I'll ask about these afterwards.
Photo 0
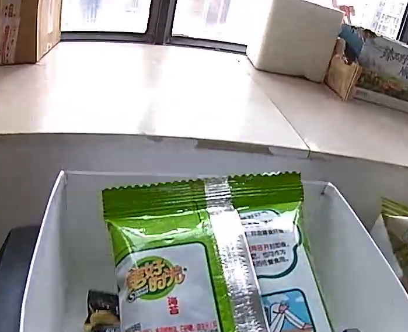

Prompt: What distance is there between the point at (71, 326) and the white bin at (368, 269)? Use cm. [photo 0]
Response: Approximately 28.9 centimeters.

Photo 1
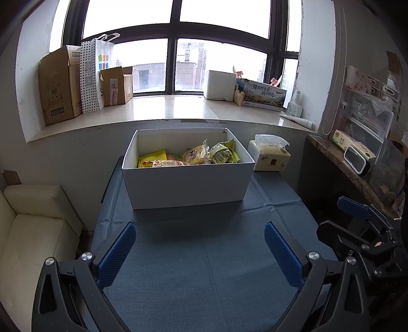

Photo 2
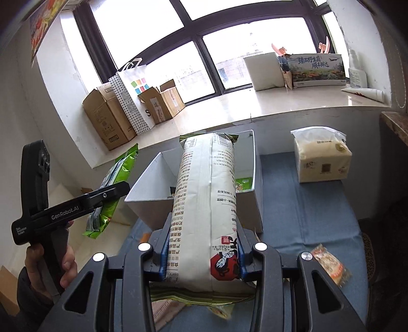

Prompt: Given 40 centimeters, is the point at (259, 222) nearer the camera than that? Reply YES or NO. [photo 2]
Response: YES

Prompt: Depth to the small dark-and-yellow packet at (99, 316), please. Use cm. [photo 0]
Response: About 30.1 centimeters.

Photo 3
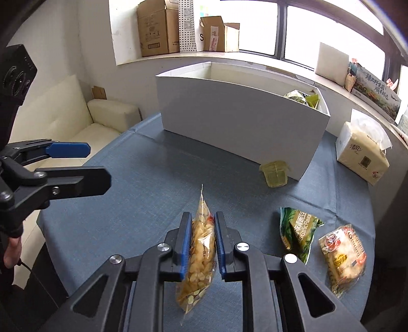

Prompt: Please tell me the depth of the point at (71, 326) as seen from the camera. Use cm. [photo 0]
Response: Roughly 30.1 centimeters.

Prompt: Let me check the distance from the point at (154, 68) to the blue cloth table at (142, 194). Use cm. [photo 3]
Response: approx 57.8 centimeters

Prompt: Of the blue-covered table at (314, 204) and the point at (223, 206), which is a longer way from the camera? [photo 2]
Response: I think the blue-covered table at (314, 204).

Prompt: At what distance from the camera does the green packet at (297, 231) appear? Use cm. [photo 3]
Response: Looks like 13.4 centimeters.

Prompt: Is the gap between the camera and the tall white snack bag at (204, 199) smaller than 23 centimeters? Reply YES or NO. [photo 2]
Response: YES

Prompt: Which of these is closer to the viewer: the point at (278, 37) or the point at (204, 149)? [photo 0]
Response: I'd say the point at (204, 149).

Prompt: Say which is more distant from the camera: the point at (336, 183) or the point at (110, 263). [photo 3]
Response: That's the point at (336, 183).

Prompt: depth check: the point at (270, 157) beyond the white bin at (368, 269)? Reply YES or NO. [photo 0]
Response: YES

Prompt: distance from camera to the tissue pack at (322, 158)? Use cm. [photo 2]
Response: Roughly 25.6 centimeters.

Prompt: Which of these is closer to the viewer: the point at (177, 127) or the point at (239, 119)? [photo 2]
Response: That would be the point at (239, 119).

